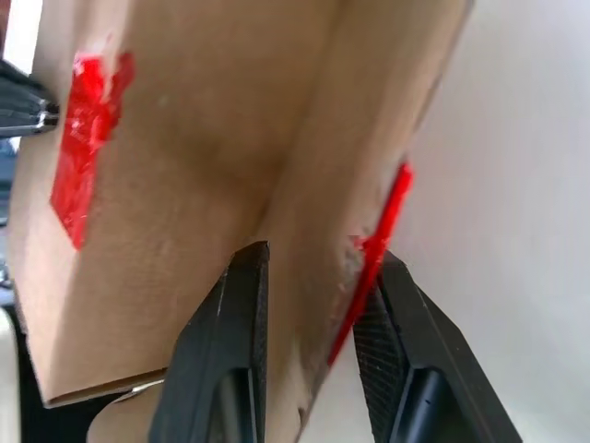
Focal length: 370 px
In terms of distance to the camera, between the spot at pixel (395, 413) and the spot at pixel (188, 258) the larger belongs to the spot at pixel (188, 258).
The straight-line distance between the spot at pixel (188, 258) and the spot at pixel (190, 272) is 0.5 centimeters.
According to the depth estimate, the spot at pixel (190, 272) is 10.0 centimeters from the camera.
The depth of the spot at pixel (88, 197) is 7.9 centimeters.
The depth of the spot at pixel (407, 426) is 6.2 centimeters.
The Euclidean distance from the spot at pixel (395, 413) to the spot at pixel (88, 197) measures 7.4 centimeters.
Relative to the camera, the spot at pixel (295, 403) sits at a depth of 7.6 centimeters.
